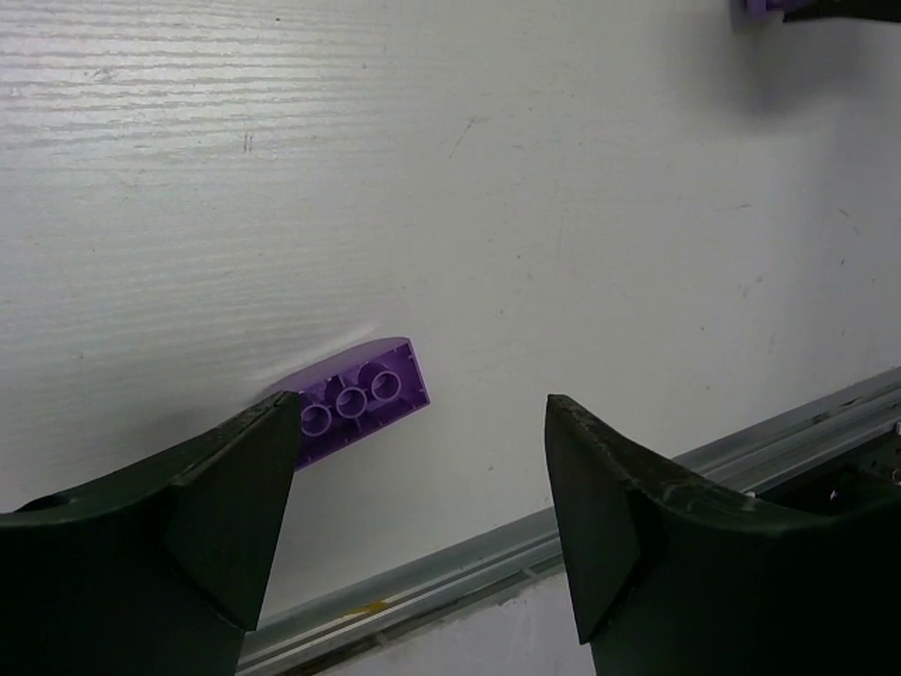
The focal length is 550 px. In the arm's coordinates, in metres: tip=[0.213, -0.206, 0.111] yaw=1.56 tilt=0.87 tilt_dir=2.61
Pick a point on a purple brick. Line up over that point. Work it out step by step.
Purple brick: at (363, 387)
Going straight down, the gripper lands at: (312, 351)
Error right in the picture ≈ 0.015 m
Error up in the picture ≈ -0.014 m
Picture right, in the arm's axes = (cos(yaw), sin(yaw)) = (cos(1.56), sin(1.56)) = (0.011, 1.000)
Picture up, in the arm's axes = (-sin(yaw), cos(yaw)) = (-1.000, 0.011)
Move = error right × picture right + error up × picture up = 0.015 × (0.011, 1.000) + (-0.014) × (-1.000, 0.011) = (0.014, 0.015) m
Goal = tip + move = (0.213, -0.206) + (0.014, 0.015) = (0.227, -0.191) m
Distance to move = √(0.014² + 0.015²) = 0.021 m
Already lined up (within 0.02 m)? 0.021 ≥ 0.02, so no
